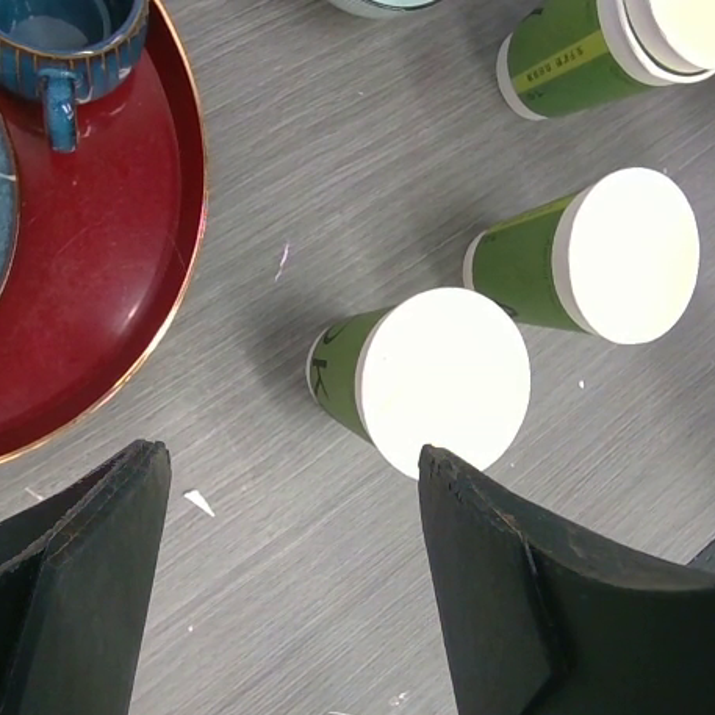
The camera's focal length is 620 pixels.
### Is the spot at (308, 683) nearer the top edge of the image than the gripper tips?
Nope

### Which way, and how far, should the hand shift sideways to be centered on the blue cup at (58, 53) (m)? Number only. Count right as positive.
-0.096

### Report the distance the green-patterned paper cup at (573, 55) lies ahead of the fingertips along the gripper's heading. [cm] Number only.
26.5

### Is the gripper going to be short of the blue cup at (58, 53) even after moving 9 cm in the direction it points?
Yep

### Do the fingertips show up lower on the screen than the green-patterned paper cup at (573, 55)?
Yep

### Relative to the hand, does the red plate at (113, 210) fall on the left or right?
left

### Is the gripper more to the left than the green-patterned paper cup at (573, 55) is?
Yep

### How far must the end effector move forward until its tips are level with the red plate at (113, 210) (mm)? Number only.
192

